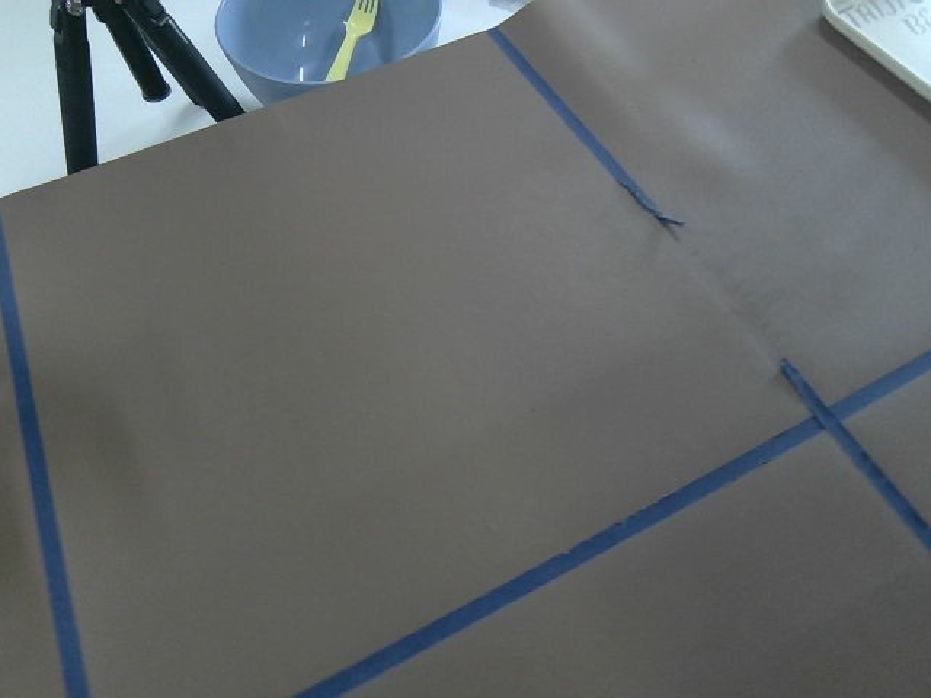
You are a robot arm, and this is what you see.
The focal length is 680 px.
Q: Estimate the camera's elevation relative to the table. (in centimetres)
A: The camera is at 32.2 cm.
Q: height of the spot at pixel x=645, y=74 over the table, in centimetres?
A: Its height is 0.0 cm.
